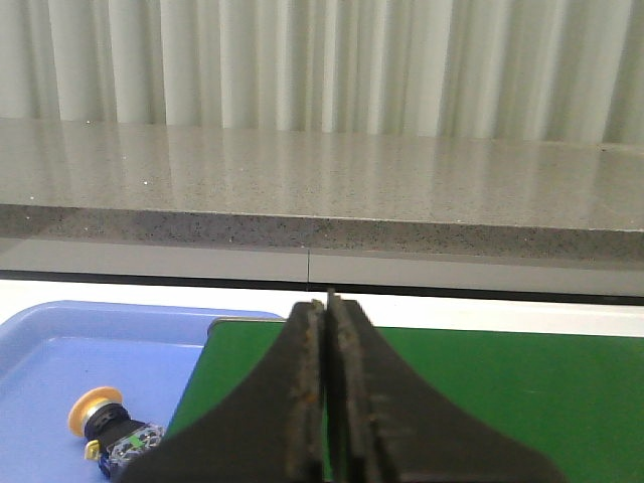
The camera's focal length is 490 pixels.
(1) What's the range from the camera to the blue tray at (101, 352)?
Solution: 45.5 cm
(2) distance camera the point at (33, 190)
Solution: 60.8 cm
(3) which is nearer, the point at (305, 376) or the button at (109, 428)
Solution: The point at (305, 376)
